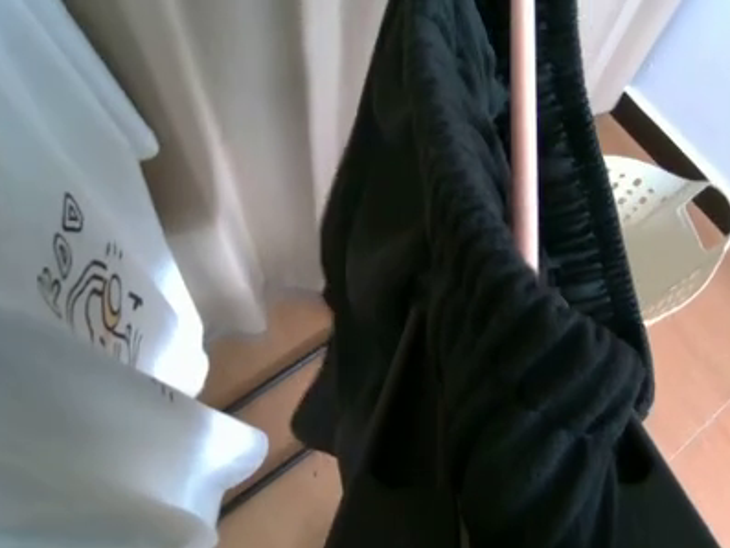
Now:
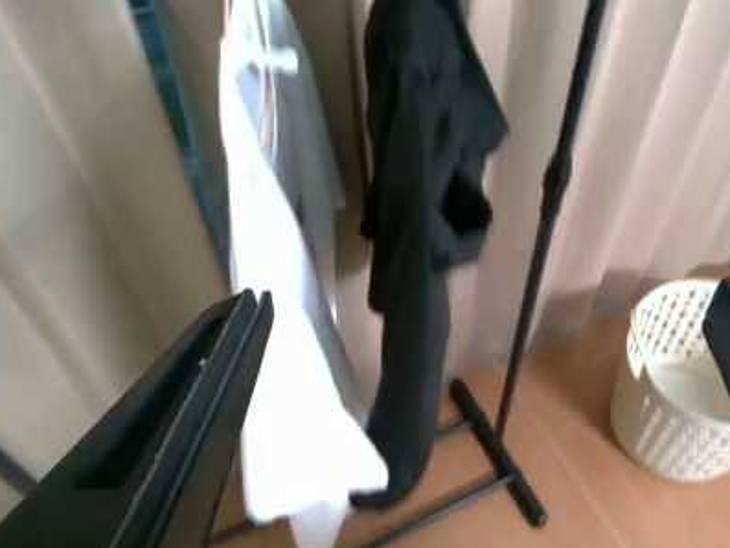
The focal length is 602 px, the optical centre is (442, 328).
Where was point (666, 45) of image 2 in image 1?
out of view
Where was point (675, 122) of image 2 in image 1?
out of view
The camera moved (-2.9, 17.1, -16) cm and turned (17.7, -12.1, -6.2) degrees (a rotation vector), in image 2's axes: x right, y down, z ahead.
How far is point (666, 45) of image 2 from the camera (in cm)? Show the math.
Same point in image 1: out of view, so can't triangulate
Depth ≈ 97.1 cm
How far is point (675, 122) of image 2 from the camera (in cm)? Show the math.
Same point in image 1: out of view, so can't triangulate
Depth ≈ 113.8 cm
